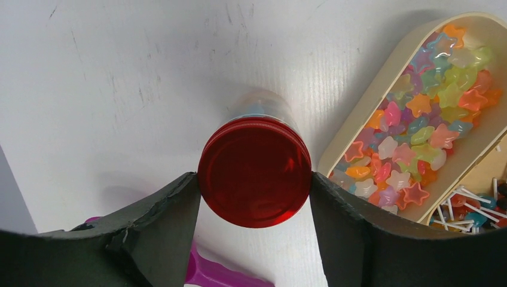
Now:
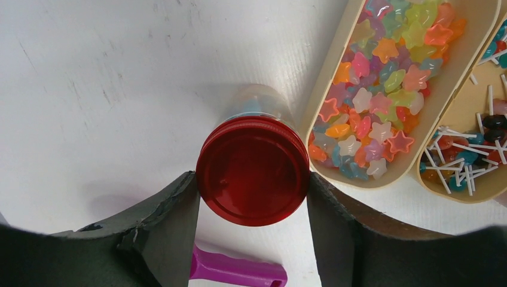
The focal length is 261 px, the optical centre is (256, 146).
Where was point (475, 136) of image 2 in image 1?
[489, 201]
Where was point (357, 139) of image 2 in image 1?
[375, 183]
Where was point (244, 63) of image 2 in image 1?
[280, 89]
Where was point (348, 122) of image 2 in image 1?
[369, 165]
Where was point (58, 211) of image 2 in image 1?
[71, 192]
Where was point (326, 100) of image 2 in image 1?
[354, 142]
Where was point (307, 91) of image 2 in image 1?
[334, 127]
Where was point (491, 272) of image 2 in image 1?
on the gripper
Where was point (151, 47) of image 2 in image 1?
[194, 57]
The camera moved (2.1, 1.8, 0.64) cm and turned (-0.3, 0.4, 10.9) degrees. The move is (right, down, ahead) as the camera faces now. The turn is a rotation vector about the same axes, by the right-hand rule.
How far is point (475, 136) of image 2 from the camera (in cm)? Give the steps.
In image 1: (489, 201)
Lens distortion: small
Corrected for the turn = (489, 201) rotated by (0.3, -0.4, -10.9) degrees = (492, 155)
Disparity in y = 155 − 136 = 19 px
Pixels from centre = 155 − 146 = 9 px
Depth = (focal length × move down − pixels from centre × move ahead) / disparity = (261 × 1.8 − 9 × 0.64) / 19 = (469.8 − 5.76) / 19 = 464.04 / 19 = 24.4 cm
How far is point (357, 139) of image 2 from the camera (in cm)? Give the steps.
In image 1: (375, 183)
Lens distortion: small
Corrected for the turn = (375, 183) rotated by (0.3, -0.4, -10.9) degrees = (377, 159)
Disparity in x = 377 − 357 = 20 px
Pixels from centre = 377 − 256 = 121 px
Depth = (focal length × move right − pixels from centre × move ahead) / disparity = (261 × 2.1 − 121 × 0.64) / 20 = (548.1 − 77.44) / 20 = 470.66 / 20 = 23.5 cm
